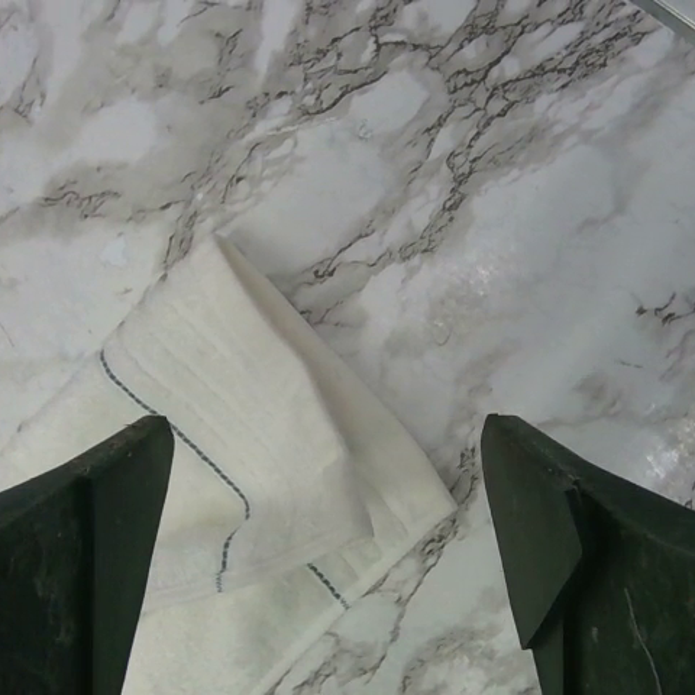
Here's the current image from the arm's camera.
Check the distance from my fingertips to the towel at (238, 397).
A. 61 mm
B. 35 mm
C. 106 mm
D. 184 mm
C. 106 mm
